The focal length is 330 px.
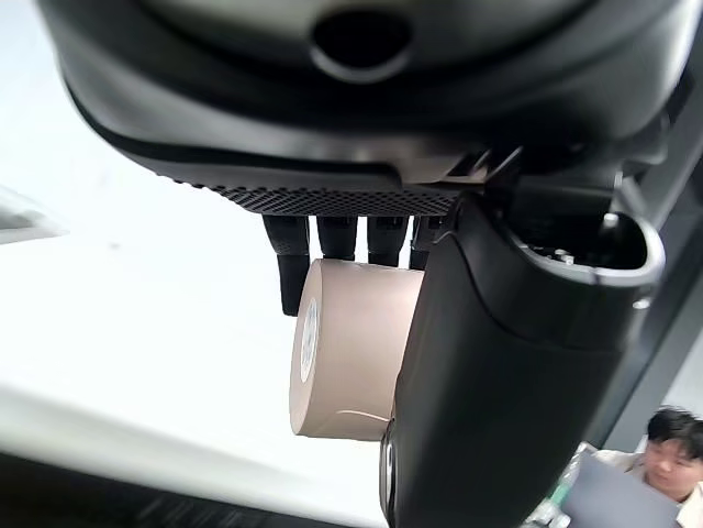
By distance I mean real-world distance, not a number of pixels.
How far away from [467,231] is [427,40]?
32 millimetres

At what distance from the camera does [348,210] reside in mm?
96

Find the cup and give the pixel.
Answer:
[348,347]

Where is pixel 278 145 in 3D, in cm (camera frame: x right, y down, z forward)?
(-1.5, -2.2, 5.5)

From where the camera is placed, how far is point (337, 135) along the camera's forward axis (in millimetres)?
53

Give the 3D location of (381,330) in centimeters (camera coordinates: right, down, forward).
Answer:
(0.6, 2.0, 12.8)

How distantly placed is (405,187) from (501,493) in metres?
0.069

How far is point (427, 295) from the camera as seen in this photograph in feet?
0.245

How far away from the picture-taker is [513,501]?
7.3cm

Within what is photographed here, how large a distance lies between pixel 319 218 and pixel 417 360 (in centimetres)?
7.7

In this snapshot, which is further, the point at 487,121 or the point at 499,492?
the point at 499,492

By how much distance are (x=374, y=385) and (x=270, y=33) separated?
0.109 m

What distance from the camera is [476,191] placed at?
0.071 meters

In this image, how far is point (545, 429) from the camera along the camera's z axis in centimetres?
6.4

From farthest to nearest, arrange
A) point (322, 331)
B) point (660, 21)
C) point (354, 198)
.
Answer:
point (322, 331) → point (354, 198) → point (660, 21)

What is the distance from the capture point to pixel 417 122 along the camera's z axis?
5.0 cm

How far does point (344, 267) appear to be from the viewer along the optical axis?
0.455ft

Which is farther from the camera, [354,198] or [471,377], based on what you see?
[354,198]
